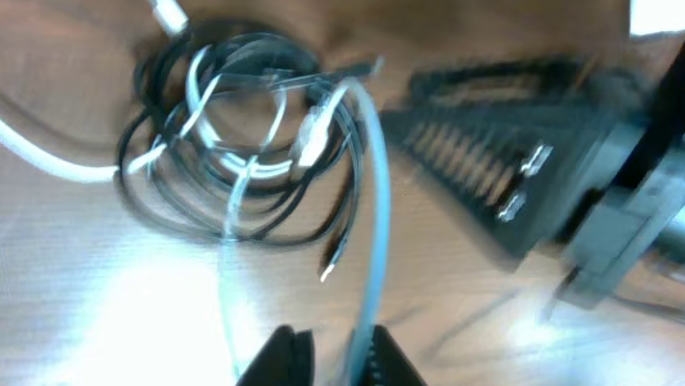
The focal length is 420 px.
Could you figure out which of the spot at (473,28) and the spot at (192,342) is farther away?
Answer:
Given the spot at (473,28) and the spot at (192,342), the farther one from the lens is the spot at (473,28).
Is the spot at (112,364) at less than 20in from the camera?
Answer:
Yes.
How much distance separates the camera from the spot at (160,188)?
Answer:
The spot at (160,188) lies at roughly 9.3in from the camera.
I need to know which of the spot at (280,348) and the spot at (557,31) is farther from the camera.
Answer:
Depth comparison of the spot at (280,348) and the spot at (557,31): the farther is the spot at (557,31).
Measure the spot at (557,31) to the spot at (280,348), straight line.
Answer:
The direct distance between the spot at (557,31) and the spot at (280,348) works out to 14.7in.
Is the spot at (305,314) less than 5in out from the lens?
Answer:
No.
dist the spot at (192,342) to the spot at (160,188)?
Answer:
Taking depth into account, the spot at (192,342) and the spot at (160,188) are 3.9in apart.
